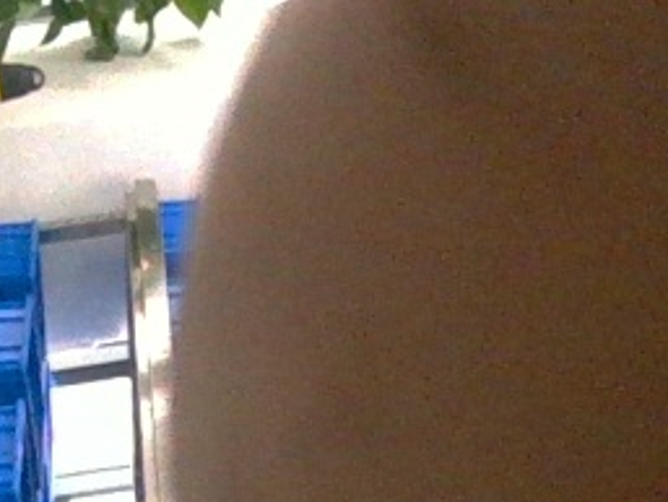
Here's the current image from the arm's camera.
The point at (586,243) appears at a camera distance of fifty-five millimetres.
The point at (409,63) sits sixty-four millimetres from the camera.
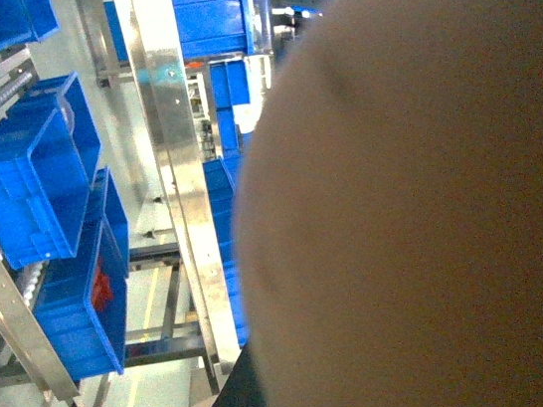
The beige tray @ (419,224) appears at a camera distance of forty-eight millimetres.
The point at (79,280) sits one thousand two hundred twenty-four millimetres from the camera.
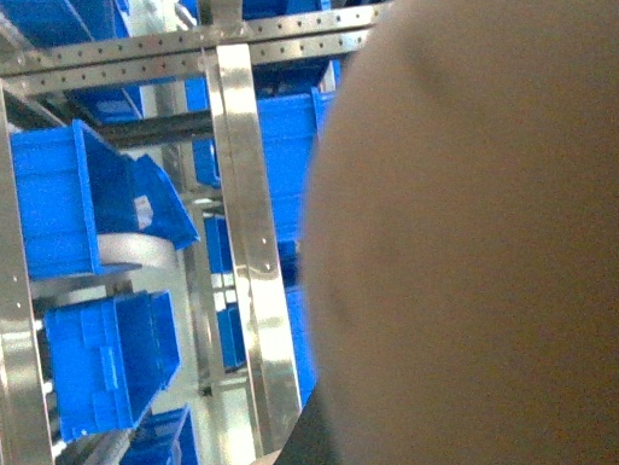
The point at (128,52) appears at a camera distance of one thousand one hundred ninety-six millimetres.
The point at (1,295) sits one thousand forty-nine millimetres from the camera.
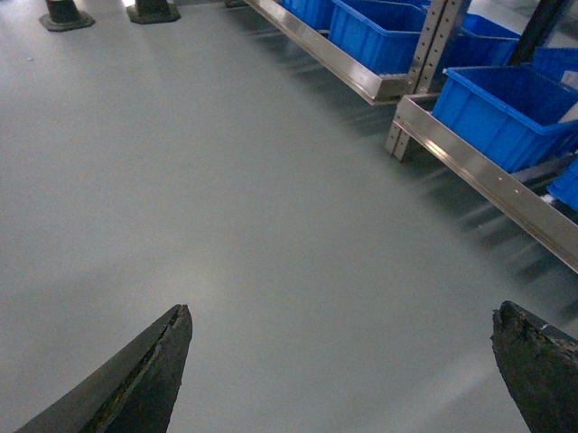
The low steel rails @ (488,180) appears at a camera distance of one thousand seventy-eight millimetres.
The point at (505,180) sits one thousand thirty-one millimetres from the camera.
